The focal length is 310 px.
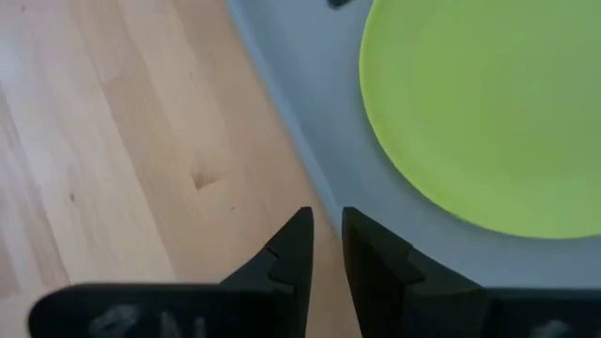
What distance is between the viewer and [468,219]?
0.190 m

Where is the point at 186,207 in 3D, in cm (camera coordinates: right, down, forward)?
(-8.9, 3.2, 24.0)

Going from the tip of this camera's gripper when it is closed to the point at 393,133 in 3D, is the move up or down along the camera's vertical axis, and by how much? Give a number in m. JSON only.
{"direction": "up", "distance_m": 0.041}

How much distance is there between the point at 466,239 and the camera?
0.680 feet

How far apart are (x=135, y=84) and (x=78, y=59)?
7.1cm

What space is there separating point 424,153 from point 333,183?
0.066 metres

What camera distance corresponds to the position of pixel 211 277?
228 mm

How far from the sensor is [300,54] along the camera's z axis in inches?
9.86

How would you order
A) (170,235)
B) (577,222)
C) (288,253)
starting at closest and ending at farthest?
(288,253) < (577,222) < (170,235)

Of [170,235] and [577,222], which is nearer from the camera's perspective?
[577,222]

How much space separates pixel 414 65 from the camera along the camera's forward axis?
220 millimetres

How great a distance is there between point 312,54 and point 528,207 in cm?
18.7

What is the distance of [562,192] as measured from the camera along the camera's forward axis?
0.631 feet

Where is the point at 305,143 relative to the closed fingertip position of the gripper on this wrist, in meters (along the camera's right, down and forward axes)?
(-0.006, -0.037, 0.121)

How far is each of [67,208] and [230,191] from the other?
0.144 metres

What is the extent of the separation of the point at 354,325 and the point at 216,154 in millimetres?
163

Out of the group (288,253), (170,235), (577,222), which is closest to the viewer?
(288,253)

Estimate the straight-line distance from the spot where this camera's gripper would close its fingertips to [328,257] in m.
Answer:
0.119

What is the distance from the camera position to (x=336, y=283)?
0.706 feet

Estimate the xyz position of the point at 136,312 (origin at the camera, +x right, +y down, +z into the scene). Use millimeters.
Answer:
(-18, 16, 33)

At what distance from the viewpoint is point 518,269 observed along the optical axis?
0.200 m

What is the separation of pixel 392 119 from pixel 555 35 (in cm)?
13.4

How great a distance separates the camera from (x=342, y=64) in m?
0.243

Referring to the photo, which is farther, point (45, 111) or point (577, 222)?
point (45, 111)

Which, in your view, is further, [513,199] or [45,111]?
[45,111]

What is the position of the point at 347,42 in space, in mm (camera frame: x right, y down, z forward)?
(39, -101, 245)

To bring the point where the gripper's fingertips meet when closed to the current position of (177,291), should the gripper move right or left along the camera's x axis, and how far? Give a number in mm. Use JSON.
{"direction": "left", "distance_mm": 24}
